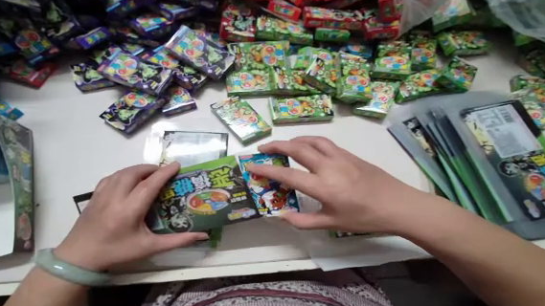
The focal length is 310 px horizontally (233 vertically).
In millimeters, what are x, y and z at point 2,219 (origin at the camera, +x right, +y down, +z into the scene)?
(-319, 105, 339)

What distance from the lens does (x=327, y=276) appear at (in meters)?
0.41

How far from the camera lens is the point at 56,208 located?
0.35m

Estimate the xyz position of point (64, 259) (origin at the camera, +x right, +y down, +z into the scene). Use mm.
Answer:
(-180, 122, 246)

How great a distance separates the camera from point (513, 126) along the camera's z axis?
397 mm

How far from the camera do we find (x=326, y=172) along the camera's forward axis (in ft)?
0.80

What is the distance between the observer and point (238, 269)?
1.057ft

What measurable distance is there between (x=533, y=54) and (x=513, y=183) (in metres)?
0.30

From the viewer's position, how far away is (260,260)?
0.33 metres

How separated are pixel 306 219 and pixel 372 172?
0.250 ft

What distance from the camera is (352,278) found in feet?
1.32

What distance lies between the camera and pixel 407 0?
1.266 feet

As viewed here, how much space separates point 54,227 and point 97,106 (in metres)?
0.21

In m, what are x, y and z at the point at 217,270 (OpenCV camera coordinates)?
(-0.062, 0.175, 0.322)

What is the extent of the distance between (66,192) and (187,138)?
0.17 metres

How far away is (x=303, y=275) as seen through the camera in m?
0.40
